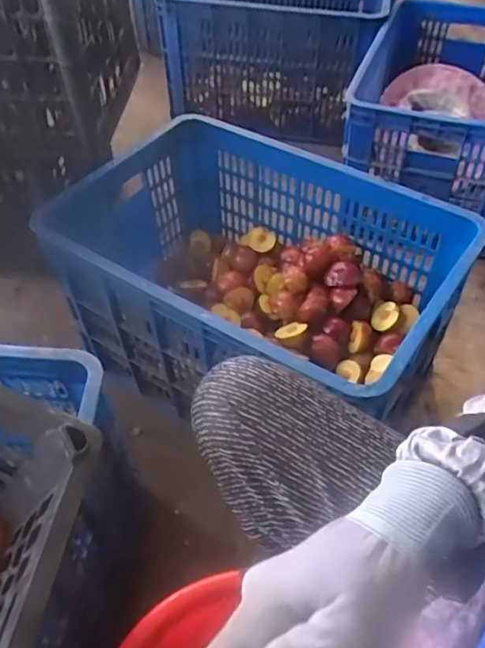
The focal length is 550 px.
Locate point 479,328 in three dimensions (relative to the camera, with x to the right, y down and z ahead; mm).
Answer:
(438, 8, 1005)

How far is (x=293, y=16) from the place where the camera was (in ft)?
4.203

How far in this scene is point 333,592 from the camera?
0.691ft

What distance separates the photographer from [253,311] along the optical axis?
86.0 centimetres

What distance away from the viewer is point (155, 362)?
825mm

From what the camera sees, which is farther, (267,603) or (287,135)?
(287,135)

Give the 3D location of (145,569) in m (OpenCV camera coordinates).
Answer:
(-0.132, 0.334, 0.739)

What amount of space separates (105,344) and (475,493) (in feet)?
2.377

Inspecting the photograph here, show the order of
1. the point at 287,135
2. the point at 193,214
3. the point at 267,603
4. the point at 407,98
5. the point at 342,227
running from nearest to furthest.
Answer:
the point at 267,603 < the point at 342,227 < the point at 193,214 < the point at 407,98 < the point at 287,135

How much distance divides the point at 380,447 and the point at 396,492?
5.75 inches

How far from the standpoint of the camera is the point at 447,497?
24.2cm

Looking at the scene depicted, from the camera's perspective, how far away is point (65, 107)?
34.52 inches

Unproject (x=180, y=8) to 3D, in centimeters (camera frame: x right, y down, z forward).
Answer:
(-14.4, -74.2, 135.7)

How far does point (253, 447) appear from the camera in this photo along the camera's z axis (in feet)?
1.349

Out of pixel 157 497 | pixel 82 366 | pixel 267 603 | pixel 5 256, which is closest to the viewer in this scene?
pixel 267 603

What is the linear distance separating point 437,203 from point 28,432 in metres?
0.600

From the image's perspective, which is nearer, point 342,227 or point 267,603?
point 267,603

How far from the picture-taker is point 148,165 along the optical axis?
3.037ft

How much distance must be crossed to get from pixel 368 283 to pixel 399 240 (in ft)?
0.269

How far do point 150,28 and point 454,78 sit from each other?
1.085m

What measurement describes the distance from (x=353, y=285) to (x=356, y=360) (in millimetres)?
114

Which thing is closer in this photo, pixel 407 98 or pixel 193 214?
pixel 193 214

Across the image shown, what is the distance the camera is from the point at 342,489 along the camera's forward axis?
39.2cm
